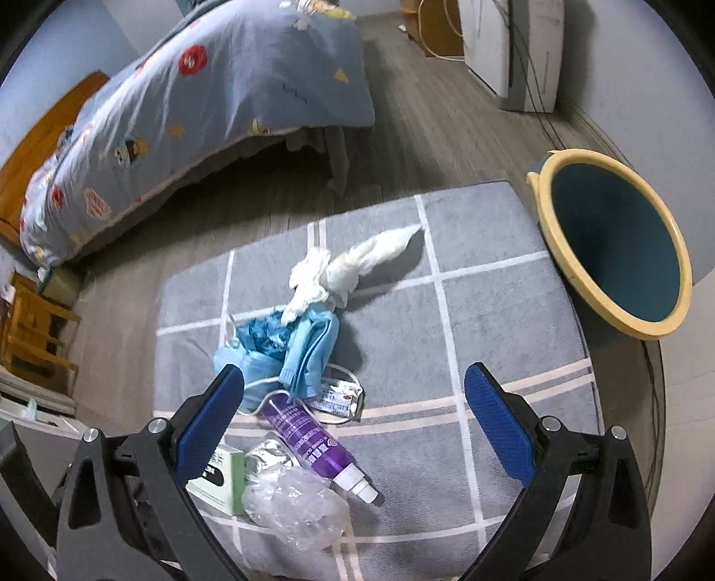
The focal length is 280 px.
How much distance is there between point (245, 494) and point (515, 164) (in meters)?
0.83

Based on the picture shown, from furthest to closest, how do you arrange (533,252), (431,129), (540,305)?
(431,129), (533,252), (540,305)

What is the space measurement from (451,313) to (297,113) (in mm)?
475

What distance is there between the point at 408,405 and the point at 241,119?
0.59 meters

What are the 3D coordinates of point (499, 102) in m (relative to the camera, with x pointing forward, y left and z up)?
(0.667, -0.491, 0.646)

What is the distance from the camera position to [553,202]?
230 mm

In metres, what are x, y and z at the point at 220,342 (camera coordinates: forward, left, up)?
(0.297, 0.160, -0.059)

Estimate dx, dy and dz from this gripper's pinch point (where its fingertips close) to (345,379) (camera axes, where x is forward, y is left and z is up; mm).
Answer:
(117, 9, -43)

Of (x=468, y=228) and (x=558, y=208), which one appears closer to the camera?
(x=468, y=228)

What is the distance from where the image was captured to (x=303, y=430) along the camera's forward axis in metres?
0.21

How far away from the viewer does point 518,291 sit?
231 mm

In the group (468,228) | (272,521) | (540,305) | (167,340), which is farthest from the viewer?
(167,340)

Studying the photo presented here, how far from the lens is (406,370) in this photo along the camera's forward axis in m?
0.23

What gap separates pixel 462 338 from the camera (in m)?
0.23

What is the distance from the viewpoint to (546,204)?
22.2 centimetres

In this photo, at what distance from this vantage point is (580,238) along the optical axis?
36.0 centimetres

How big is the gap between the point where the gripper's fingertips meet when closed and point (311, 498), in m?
0.12

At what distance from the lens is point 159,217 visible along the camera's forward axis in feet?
2.91

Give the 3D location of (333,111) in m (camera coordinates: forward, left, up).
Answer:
(0.468, 0.042, 0.366)

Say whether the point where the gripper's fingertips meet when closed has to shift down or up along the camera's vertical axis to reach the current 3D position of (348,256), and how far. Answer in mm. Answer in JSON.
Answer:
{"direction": "up", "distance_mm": 70}

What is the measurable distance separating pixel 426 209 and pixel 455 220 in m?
0.04

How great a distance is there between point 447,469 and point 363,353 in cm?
13.3

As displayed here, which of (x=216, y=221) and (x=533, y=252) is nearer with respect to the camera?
(x=533, y=252)

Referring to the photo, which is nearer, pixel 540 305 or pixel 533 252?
pixel 540 305

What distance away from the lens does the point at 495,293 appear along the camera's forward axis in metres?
0.24

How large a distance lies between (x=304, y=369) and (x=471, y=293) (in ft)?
0.55

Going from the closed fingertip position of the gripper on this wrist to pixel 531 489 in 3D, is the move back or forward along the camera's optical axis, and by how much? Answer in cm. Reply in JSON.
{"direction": "back", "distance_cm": 8.8}
